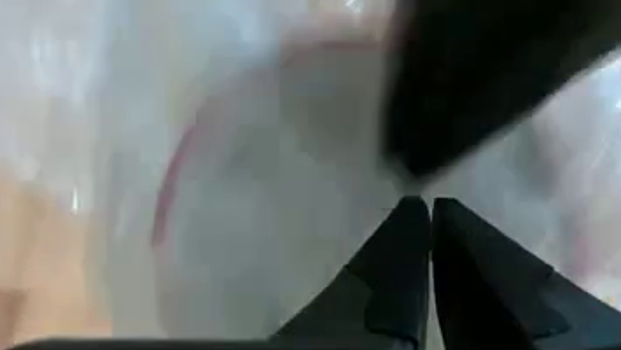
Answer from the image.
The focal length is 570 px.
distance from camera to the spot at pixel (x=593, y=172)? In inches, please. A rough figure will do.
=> 7 in
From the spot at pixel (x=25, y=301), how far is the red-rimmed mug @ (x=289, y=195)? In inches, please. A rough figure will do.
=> 3 in
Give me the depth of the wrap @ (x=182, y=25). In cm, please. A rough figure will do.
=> 18 cm
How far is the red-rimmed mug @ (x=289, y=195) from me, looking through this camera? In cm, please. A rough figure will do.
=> 18 cm
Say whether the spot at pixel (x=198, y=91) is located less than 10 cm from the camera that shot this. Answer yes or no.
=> No
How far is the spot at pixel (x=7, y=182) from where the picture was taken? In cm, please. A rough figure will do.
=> 18 cm
